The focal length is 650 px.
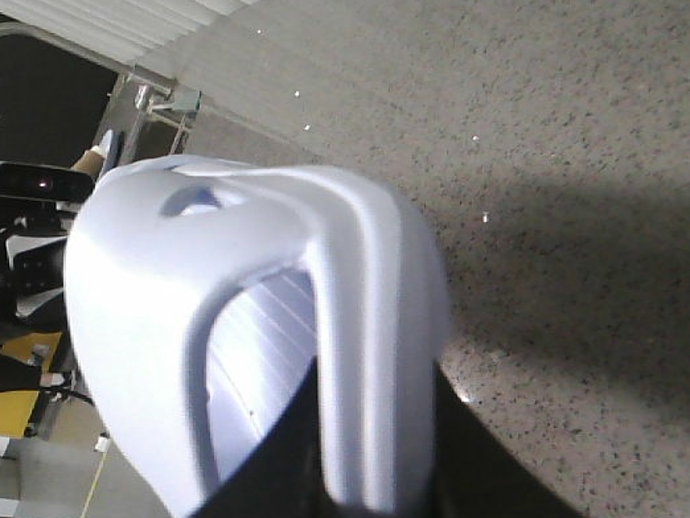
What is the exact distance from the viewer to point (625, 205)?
0.343 meters

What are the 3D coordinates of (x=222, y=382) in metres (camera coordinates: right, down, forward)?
(-0.037, 0.037, 0.200)

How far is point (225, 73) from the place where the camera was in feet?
3.604

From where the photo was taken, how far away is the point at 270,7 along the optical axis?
1005mm

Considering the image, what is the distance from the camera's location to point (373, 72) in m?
0.641

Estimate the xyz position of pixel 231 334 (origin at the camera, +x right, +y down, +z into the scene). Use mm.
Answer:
(-35, 23, 202)

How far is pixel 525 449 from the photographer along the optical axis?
351 mm

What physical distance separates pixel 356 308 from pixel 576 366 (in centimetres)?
27.4

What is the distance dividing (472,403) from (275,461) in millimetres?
330

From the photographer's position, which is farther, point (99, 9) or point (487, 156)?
point (99, 9)

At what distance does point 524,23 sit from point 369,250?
0.420 m

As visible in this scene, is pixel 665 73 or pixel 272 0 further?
pixel 272 0

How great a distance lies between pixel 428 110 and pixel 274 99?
0.370 metres

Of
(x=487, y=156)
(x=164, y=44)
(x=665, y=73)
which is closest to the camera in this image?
(x=665, y=73)

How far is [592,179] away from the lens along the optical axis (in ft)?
1.204

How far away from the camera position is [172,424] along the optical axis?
130 millimetres

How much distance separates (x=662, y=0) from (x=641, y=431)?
240mm

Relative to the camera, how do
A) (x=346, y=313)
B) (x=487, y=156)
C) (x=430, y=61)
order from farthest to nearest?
(x=430, y=61), (x=487, y=156), (x=346, y=313)

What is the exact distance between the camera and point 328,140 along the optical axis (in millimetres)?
678

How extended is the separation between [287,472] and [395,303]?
1.17 inches

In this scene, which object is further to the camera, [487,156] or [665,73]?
[487,156]

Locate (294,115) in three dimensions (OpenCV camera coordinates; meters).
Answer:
(-0.061, -0.173, 0.779)

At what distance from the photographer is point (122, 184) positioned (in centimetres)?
16.1
